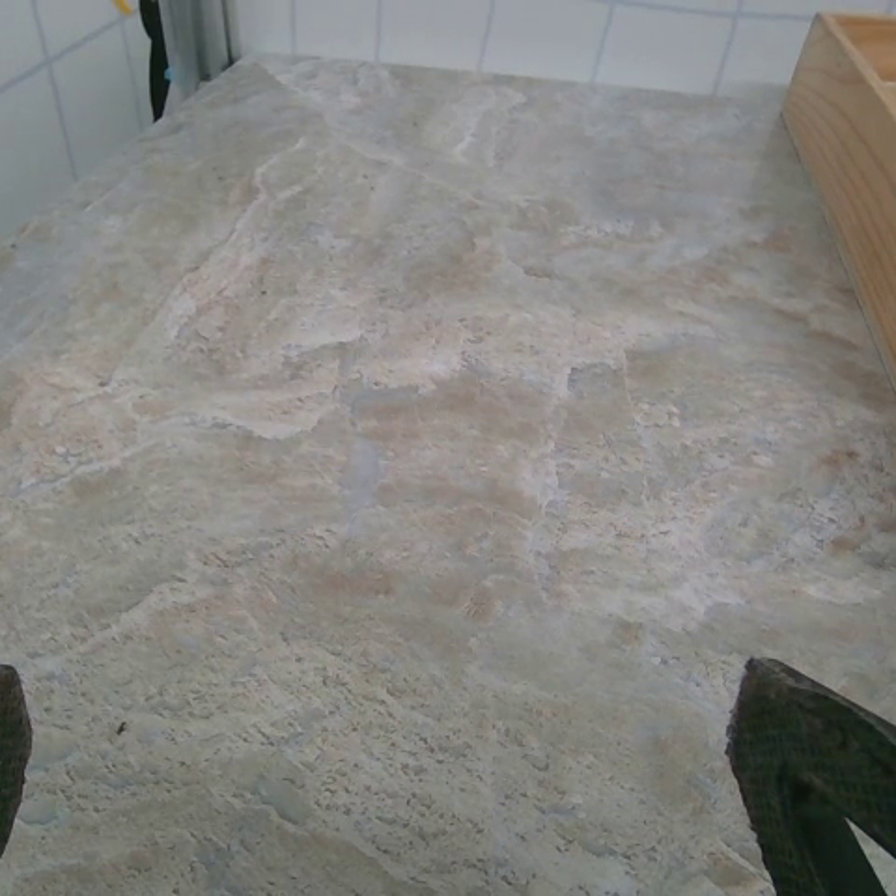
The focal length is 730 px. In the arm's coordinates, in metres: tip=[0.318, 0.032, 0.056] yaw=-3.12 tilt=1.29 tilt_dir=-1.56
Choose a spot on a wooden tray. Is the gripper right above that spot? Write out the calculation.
Wooden tray: at (878, 107)
Spot straight below the gripper: (374, 850)
Gap right in the image ~ 0.193 m
Gap up in the image ~ 0.244 m
Image right, in the arm's axes = (cos(yaw), sin(yaw)) = (cos(-3.12), sin(-3.12)) = (-1.000, -0.022)
Image up, in the arm's axes = (-sin(yaw), cos(yaw)) = (0.022, -1.000)
Move = gap right * image right + gap up * image up = 0.193 * (-1.000, -0.022) + 0.244 * (0.022, -1.000) = (-0.188, -0.248) m
Target = tip + move = (0.318, 0.032) + (-0.188, -0.248) = (0.130, -0.216) m
Distance to move = sqrt((-0.188)**2 + (-0.248)**2) = 0.311 m
Lined up (within 0.02 m)? 0.311 >= 0.02, so no
